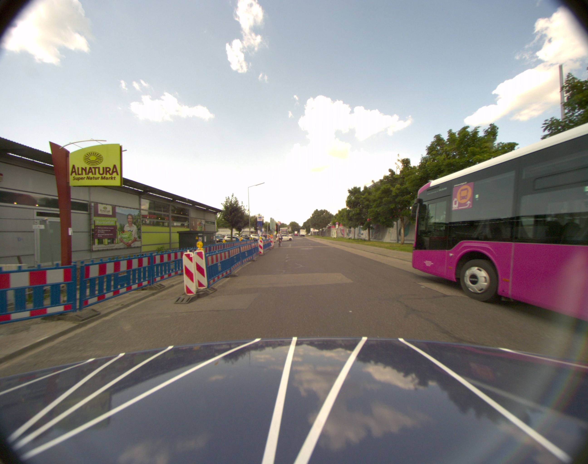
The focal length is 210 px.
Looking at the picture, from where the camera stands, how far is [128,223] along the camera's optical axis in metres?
14.1

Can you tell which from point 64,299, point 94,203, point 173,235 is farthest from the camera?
point 173,235

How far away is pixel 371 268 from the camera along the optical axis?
378 inches

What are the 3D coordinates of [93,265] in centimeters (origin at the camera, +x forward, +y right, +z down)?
(1035, -1009, 157)

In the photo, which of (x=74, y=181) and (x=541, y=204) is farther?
(x=74, y=181)

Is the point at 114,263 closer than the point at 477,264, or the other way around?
the point at 477,264

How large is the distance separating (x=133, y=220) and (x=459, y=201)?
18.1 m

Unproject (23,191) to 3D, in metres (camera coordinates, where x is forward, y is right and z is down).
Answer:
(8.71, -11.47, -1.80)

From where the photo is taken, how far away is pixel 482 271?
4.62 metres

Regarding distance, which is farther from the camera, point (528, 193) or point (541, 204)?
point (541, 204)

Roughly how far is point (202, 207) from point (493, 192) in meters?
25.3

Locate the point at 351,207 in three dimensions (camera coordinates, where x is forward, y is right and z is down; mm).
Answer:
(31582, 8597, -4060)

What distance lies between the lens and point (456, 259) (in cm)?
531

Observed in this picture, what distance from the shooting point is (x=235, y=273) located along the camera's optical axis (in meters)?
9.41

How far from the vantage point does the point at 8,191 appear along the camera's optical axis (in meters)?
8.23

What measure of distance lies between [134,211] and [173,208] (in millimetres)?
7239

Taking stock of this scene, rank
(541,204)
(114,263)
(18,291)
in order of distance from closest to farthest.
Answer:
(18,291), (541,204), (114,263)

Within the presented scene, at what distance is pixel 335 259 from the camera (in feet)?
40.9

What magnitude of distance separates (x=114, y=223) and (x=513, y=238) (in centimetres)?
1803

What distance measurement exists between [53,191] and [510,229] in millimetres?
17124

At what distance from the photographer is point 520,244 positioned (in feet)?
14.9

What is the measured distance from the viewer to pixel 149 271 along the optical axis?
20.5 feet

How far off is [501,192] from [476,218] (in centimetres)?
80
